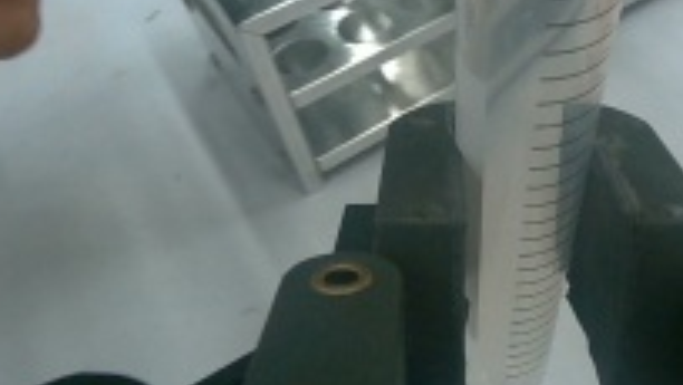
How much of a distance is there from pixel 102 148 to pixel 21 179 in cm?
3.1

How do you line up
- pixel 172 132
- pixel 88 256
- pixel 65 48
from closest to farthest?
pixel 88 256 < pixel 172 132 < pixel 65 48

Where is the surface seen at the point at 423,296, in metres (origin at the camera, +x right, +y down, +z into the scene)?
(0.008, 0.010, 0.073)

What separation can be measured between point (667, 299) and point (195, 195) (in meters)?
0.22

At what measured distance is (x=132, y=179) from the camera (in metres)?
0.28

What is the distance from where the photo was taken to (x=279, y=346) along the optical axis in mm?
63

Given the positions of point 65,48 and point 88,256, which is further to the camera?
point 65,48

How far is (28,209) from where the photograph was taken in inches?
11.21

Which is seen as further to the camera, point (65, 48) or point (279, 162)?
point (65, 48)

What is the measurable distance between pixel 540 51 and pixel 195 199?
217mm

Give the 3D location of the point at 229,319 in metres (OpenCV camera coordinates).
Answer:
(-0.033, 0.039, 0.231)

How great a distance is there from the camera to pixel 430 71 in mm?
252

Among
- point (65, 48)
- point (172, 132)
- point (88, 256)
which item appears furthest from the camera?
point (65, 48)

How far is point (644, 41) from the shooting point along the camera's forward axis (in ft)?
0.88

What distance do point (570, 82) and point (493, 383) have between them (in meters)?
0.06

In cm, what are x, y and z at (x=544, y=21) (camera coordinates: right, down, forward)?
(1.7, -1.4, 6.0)

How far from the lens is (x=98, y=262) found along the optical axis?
0.850 ft

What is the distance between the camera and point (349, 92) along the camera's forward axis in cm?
24.5

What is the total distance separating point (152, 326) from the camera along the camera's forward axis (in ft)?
0.78

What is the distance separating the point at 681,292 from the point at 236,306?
17.7 centimetres

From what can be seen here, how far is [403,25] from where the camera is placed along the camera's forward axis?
0.774 feet

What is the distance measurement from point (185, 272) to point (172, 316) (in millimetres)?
16
